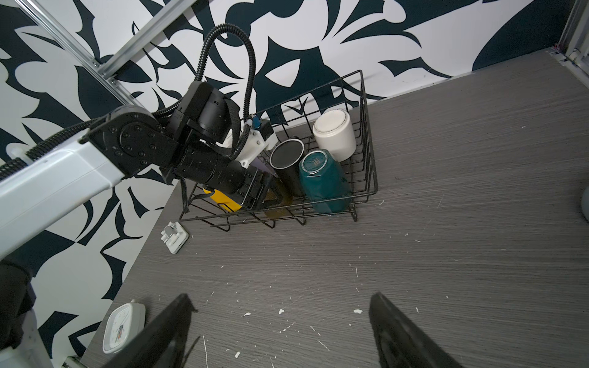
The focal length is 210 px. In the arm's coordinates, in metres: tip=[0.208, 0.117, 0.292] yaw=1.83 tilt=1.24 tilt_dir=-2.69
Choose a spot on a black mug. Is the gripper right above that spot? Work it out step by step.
Black mug: at (287, 155)
Spot straight below the gripper: (381, 354)
Offset right in the picture ≈ -0.071 m
Offset up in the picture ≈ 0.305 m
Picture right, in the arm's axes = (cos(yaw), sin(yaw)) = (cos(1.83), sin(1.83)) = (-0.256, 0.967)
Picture up, in the arm's axes = (-sin(yaw), cos(yaw)) = (-0.967, -0.256)
Move = offset right × picture right + offset up × picture up = -0.071 × (-0.256, 0.967) + 0.305 × (-0.967, -0.256) = (-0.277, -0.147) m
Target = tip + move = (0.208, 0.117) + (-0.277, -0.147) = (-0.069, -0.030) m
Distance to move = √((-0.277)² + (-0.147)²) = 0.314 m
Lined up (within 0.02 m)? 0.314 ≥ 0.02, so no
